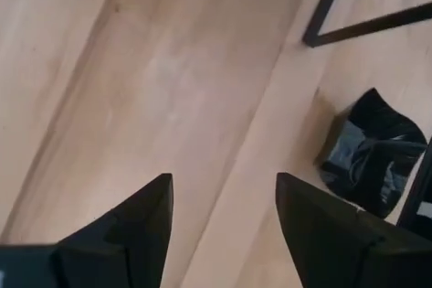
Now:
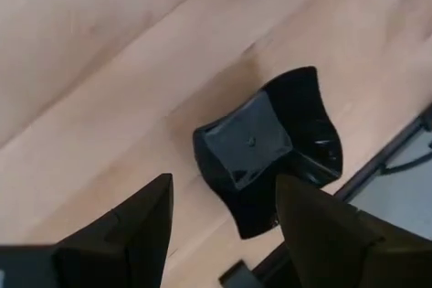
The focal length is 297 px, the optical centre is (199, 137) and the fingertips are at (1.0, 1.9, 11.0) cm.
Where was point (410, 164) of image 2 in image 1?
out of view
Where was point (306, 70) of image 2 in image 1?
[368, 94]
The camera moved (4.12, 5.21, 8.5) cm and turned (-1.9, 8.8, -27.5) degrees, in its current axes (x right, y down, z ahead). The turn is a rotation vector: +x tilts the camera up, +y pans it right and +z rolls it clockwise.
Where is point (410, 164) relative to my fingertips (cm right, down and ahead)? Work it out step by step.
Match in image 1: out of view, so can't triangulate
Depth ≈ 25.4 cm
Right of the camera ≈ 18.3 cm
Down from the camera ≈ 2.3 cm
Offset = (right, down, depth) - fingertips = (18.3, 2.3, 25.4) - (1.0, 1.9, 11.0) = (17.3, 0.4, 14.4) cm
Between the fingers? no
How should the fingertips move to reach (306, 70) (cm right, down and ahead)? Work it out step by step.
Match in image 1: (368, 94)
Lens distortion: small
With the camera's turn undone = (368, 94) rotated by (1.9, -8.8, 27.5) degrees = (316, 155)
Shift in y = 155 - 70 = 85 px
Pixels from centre = 155 - 137 = 18 px
Depth = (focal length · move down - pixels from centre · move ahead) / shift = (297 · 5.21 - 18 · 8.5) / 85 = (1547.37 - 153) / 85 = 1394.37 / 85 = 16.4 cm
Right of the camera = (x - centre x) · depth / focal length = (306 - 199) · 16.4 / 297 = 5.9 cm
Down from the camera = (y - centre y) · depth / focal length = (70 - 137) · 16.4 / 297 = -3.7 cm
Offset = (right, down, depth) - fingertips = (5.9, -3.7, 16.4) - (1.0, 1.9, 11.0) = (4.9, -5.6, 5.4) cm
Between the fingers? no
